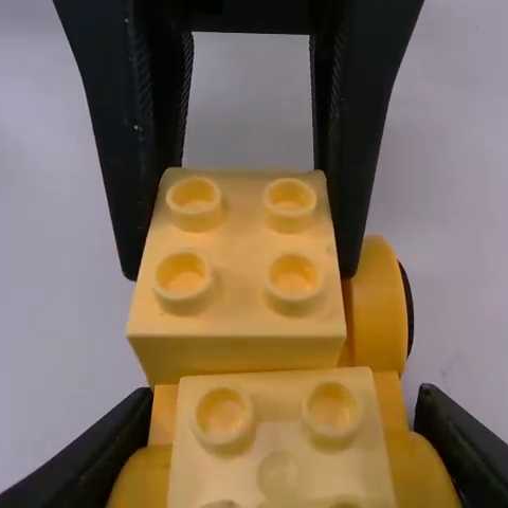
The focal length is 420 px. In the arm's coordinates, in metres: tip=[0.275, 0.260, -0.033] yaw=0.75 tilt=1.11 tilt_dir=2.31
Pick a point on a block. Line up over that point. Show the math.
Block: at (237, 293)
Going straight down, the gripper lands at: (285, 411)
Gap right in the picture ≈ -0.008 m
Gap up in the picture ≈ 0.005 m
Picture right, in the arm's axes = (cos(yaw), sin(yaw)) = (cos(0.75), sin(0.75)) = (0.732, 0.682)
Picture up, in the arm's axes = (-sin(yaw), cos(yaw)) = (-0.682, 0.732)
Move = gap right × picture right + gap up × picture up = -0.008 × (0.732, 0.682) + 0.005 × (-0.682, 0.732) = (-0.009, -0.002) m
Target = tip + move = (0.275, 0.260) + (-0.009, -0.002) = (0.266, 0.258) m
Distance to move = √((-0.009)² + (-0.002)²) = 0.009 m
Lined up before the move (within 0.02 m)? 0.009 < 0.02, so yes
